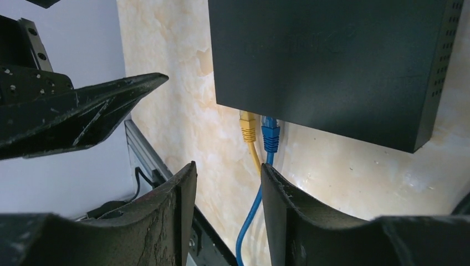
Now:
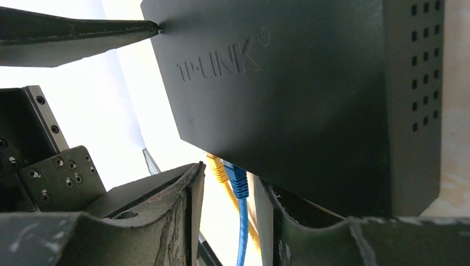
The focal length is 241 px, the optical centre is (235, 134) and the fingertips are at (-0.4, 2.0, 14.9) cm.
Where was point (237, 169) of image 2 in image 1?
[275, 128]
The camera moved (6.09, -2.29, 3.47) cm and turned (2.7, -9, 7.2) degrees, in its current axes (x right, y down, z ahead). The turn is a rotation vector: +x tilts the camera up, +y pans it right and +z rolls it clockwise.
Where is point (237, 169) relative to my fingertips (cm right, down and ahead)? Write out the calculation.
Match in image 1: (275, 128)
Lens distortion: small
With the camera's turn undone = (275, 128) rotated by (-2.7, 9, -7.2) degrees = (315, 132)
Parallax in x = 315 − 237 = 78 px
Pixels from centre = 315 − 235 = 80 px
Depth = (focal length × move right − pixels from centre × move ahead) ÷ parallax = (241 × 6.09 − 80 × 3.47) ÷ 78 = (1467.69 − 277.6) ÷ 78 = 1190.09 ÷ 78 = 15.3 cm
Right of the camera = (x − centre x) × depth ÷ focal length = (237 − 235) × 15.3 ÷ 241 = 0.1 cm
Down from the camera = (y − centre y) × depth ÷ focal length = (169 − 134) × 15.3 ÷ 241 = 2.2 cm
From the fingertips = (right, down, depth) − fingertips = (0.1, 2.2, 15.3) − (-0.4, 2.0, 14.9) = (0.5, 0.2, 0.4) cm
If I closed now, would that point be between the fingertips? yes
